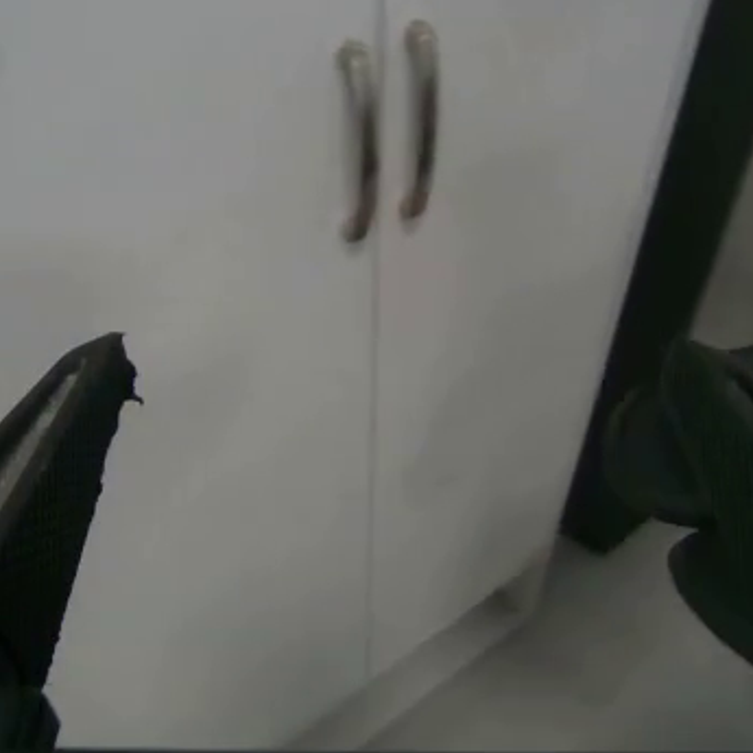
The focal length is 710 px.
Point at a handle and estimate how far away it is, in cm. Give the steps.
Position in the image: (352, 57)
Opposite edges: (355, 40), (362, 236)
Apparent size = √((362 - 355)² + (236 - 40)²) = 196 px
Physical size ≈ 6.0 cm
Depth = focal length · physical size / apparent size = 710 · 6.0 / 196 = 21.7 cm
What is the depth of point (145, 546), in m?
0.244
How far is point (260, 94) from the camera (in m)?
0.197
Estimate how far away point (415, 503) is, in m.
0.354
